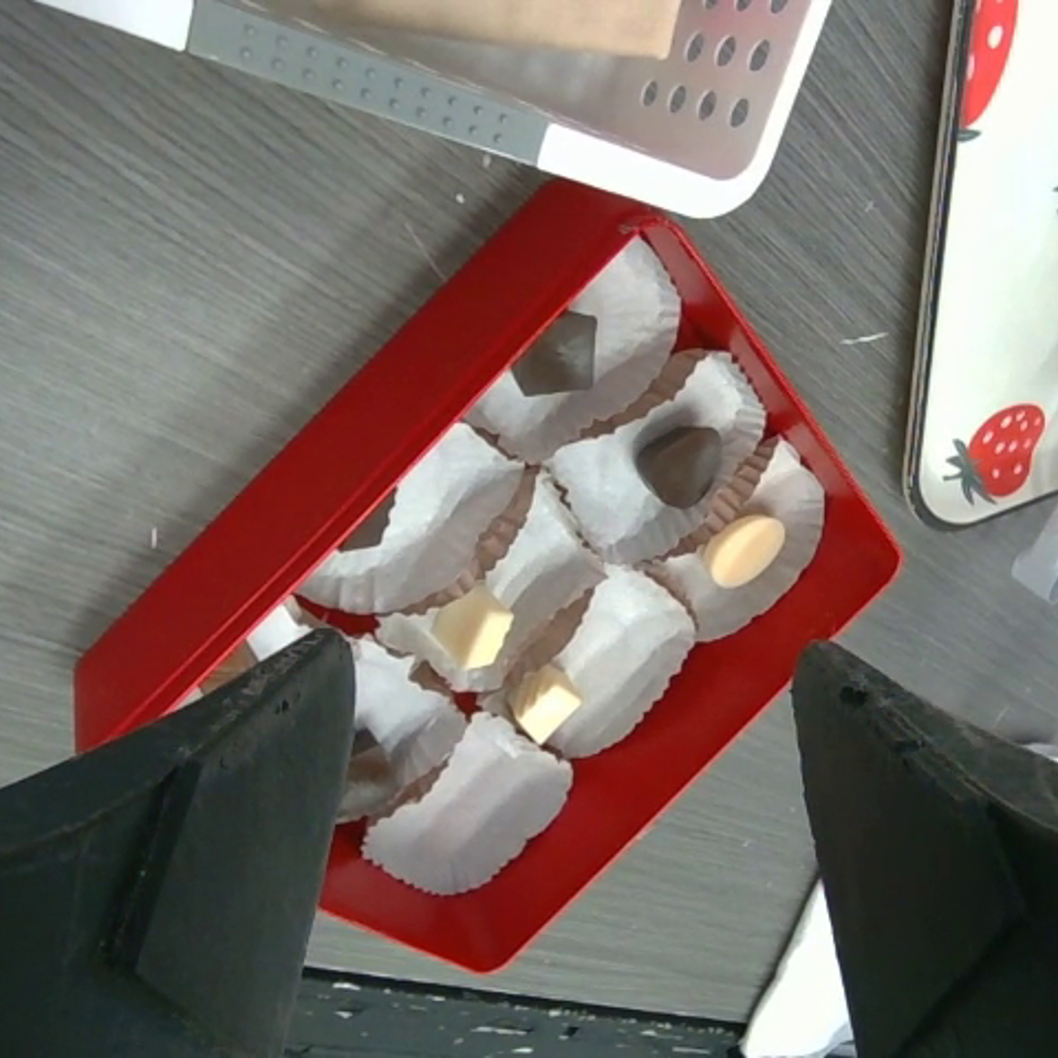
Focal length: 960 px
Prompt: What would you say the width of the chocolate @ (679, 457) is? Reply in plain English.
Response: The width of the chocolate @ (679, 457) is 1.3 inches.

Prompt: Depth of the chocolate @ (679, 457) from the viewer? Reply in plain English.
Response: The camera depth at the chocolate @ (679, 457) is 14.4 inches.

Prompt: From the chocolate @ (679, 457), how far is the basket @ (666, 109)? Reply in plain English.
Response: The Euclidean distance from the chocolate @ (679, 457) to the basket @ (666, 109) measures 5.1 inches.

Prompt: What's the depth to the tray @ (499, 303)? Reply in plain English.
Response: The tray @ (499, 303) is at a depth of 11.2 inches.

